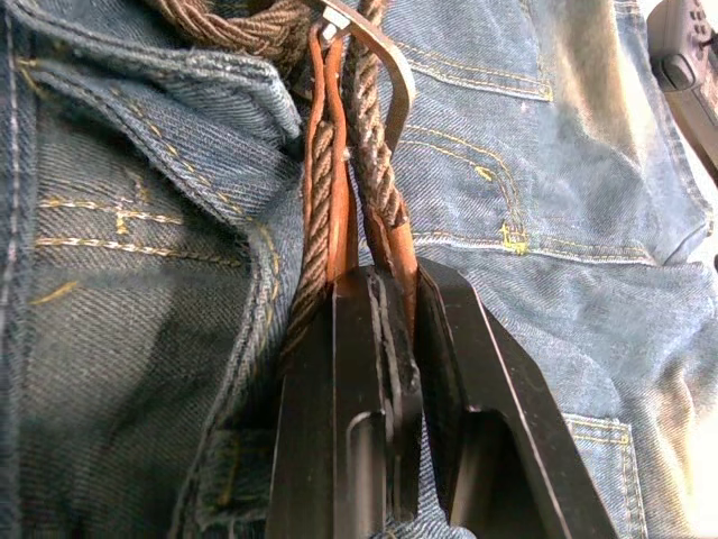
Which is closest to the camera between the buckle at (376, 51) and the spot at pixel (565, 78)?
The buckle at (376, 51).
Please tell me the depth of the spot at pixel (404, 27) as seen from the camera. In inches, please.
7.0 in.
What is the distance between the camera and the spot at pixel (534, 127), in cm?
22.3 cm.
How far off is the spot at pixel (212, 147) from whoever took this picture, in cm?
8.7 cm.
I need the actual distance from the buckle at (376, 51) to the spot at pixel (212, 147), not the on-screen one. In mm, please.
38 mm.
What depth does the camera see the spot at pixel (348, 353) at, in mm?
64 mm.
